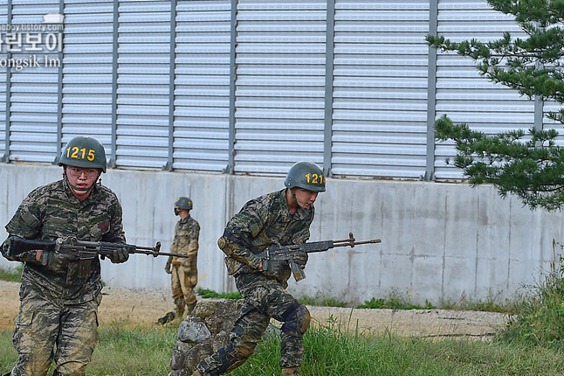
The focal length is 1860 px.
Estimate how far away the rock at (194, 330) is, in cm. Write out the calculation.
Edge pixels: (177, 333), (211, 333)
Actual size: about 28.0 cm
Size in the image = 211 - 177 = 34 px
Depth = focal length * actual size / size in the image = 1860 * 28.0 / 34 = 1531.8 cm
